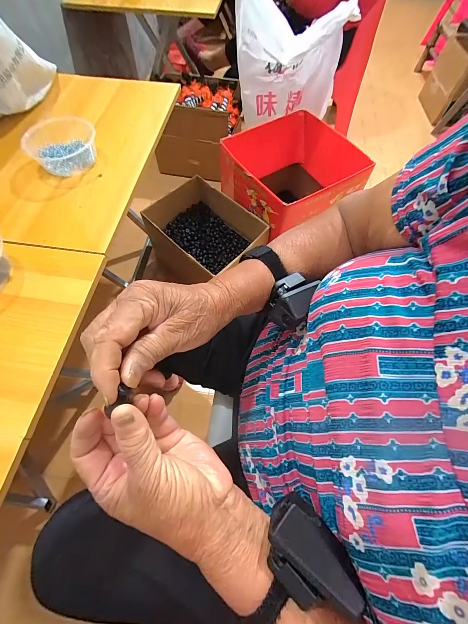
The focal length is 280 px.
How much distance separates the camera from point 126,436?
0.19m

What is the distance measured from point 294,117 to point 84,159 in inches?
29.00

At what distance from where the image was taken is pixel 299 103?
0.92m

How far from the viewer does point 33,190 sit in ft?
1.80

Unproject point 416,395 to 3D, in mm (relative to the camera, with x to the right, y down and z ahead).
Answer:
(112, 51, 172)

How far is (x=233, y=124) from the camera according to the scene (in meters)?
1.16

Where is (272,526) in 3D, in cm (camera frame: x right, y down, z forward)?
(2.7, 14.7, 19.4)

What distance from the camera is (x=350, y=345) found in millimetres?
208

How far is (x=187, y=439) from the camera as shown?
9.56 inches

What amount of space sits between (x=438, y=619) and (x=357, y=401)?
10.7 cm

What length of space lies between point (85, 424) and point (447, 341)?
24.0 centimetres

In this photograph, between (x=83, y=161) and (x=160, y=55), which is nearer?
(x=83, y=161)

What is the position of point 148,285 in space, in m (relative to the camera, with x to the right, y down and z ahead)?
(-0.066, -0.021, 0.212)

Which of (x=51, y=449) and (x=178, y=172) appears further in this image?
(x=178, y=172)

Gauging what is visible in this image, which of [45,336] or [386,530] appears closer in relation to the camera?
[386,530]

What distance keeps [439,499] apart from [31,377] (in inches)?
18.37

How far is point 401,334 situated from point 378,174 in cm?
156.3

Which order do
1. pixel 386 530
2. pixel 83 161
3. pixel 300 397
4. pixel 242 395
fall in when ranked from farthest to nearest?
pixel 83 161, pixel 242 395, pixel 300 397, pixel 386 530

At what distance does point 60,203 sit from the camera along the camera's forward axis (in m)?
0.56

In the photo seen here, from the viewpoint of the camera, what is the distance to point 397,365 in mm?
182

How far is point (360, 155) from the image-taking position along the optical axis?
986 mm

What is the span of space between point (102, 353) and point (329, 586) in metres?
0.21

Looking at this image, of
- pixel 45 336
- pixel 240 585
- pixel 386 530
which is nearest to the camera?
pixel 386 530
